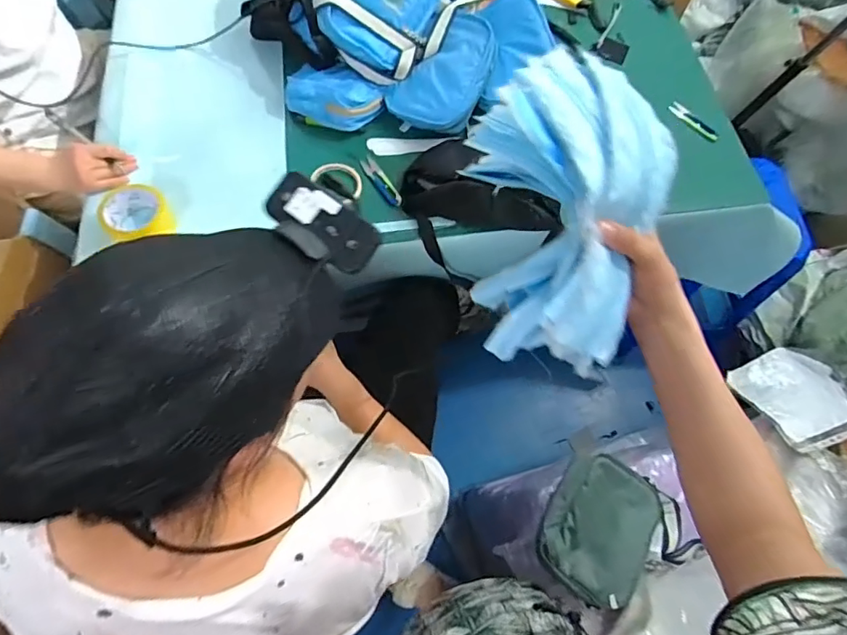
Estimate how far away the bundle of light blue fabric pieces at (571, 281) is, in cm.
48.4
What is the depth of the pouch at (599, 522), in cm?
89.7
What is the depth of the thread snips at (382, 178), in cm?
92.8
